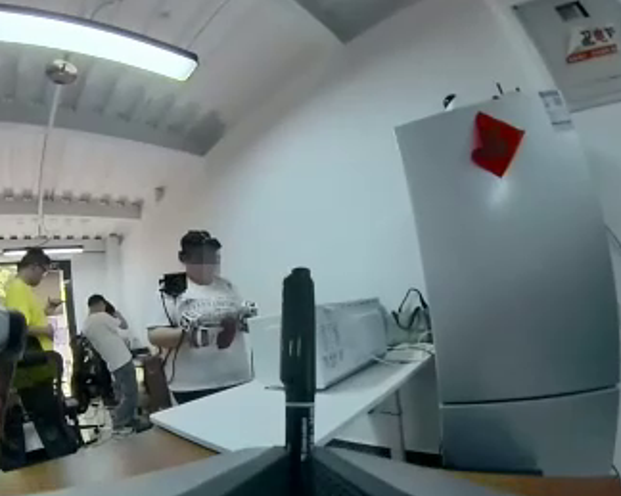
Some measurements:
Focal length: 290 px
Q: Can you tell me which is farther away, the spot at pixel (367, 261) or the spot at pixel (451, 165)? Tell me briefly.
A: The spot at pixel (367, 261) is further.
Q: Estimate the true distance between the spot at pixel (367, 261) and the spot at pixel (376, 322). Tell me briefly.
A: Just about 2.0 feet.
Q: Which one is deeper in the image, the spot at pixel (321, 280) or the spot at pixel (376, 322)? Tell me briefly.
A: The spot at pixel (321, 280) is farther.
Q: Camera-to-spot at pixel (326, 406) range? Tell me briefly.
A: Its depth is about 2.1 feet.
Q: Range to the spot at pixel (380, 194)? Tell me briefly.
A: Estimated at 5.3 feet.
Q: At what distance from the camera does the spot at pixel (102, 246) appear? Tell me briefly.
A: 14.6 feet or so.
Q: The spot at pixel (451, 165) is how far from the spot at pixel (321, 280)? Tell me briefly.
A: About 3.9 feet.
